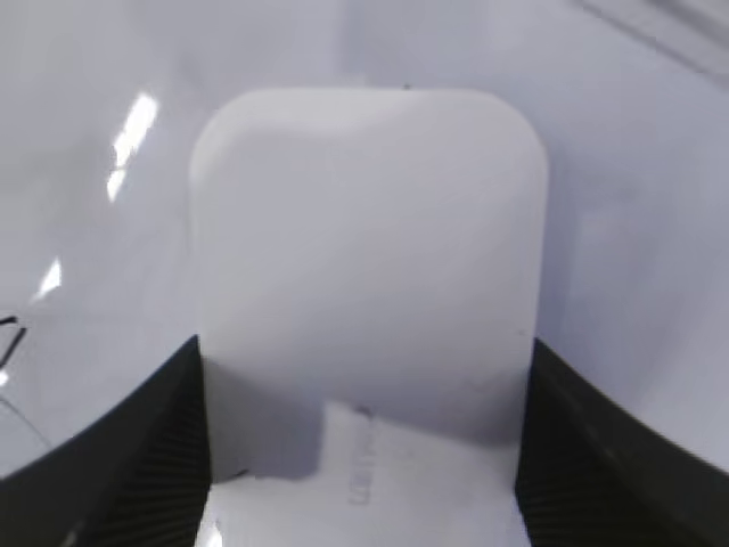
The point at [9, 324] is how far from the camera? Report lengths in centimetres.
19.8 centimetres
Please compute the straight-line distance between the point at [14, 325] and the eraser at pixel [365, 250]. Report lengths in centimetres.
16.1 centimetres
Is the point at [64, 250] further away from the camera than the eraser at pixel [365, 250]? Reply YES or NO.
YES
